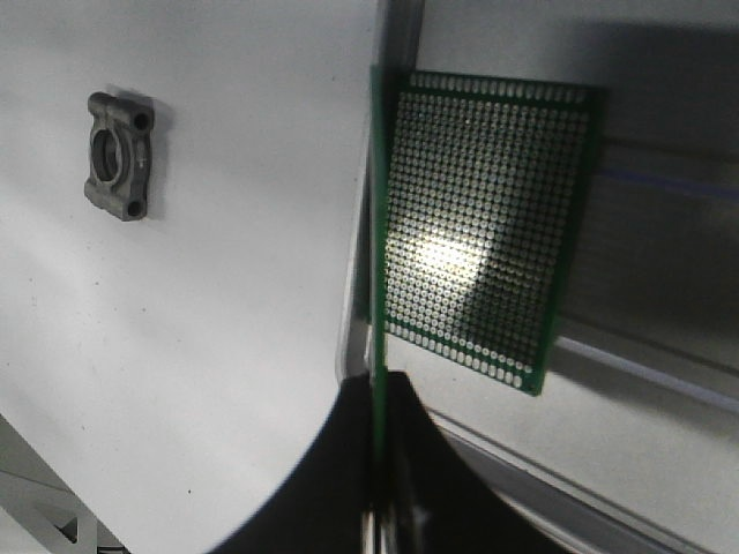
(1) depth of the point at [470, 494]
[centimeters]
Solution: approximately 7.3 cm
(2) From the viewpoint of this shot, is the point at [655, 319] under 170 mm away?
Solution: yes
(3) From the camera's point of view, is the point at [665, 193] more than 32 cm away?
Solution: no
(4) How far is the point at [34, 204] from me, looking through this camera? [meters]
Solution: approximately 0.353 m
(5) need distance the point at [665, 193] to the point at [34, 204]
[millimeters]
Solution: approximately 353 mm
